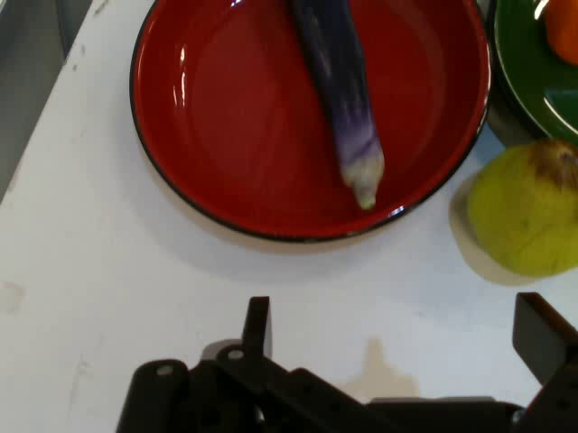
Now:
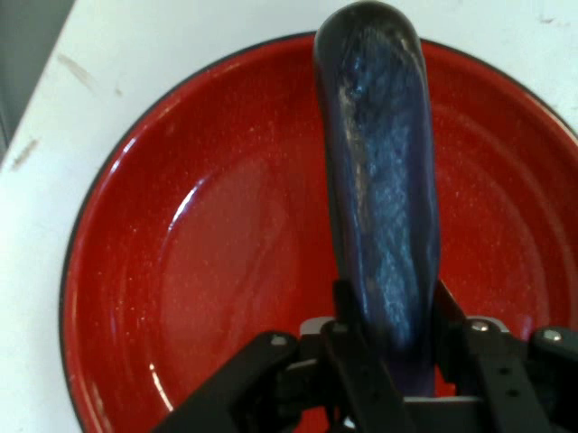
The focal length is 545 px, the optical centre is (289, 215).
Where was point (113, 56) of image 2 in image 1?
out of view
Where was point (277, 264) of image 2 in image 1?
[268, 69]
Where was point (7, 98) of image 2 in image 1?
[66, 20]
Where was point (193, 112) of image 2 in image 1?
out of view
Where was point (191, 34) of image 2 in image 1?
out of view
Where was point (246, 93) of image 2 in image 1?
out of view
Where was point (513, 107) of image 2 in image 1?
out of view
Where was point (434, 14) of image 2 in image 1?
out of view
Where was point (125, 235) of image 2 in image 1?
[169, 49]
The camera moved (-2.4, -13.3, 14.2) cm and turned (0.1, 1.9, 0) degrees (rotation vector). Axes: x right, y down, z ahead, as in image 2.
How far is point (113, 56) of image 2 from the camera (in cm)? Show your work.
In image 1: out of view, so can't triangulate
Depth ≈ 30.4 cm
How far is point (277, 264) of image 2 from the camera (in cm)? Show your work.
In image 1: (268, 69)
Lens distortion: small
Corrected for the turn = (268, 69) rotated by (-0.1, -1.9, 0) degrees = (250, 70)
Parallax in y = 70 − 264 = -194 px
Pixels from centre = 70 − 215 = -145 px
Depth = (focal length × move down − pixels from centre × move ahead) ÷ parallax = (545 × (-13.3) − (-145) × 14.2) ÷ (-194) = (-7248.5 − (-2059)) ÷ (-194) = -5189.5 ÷ (-194) = 26.8 cm
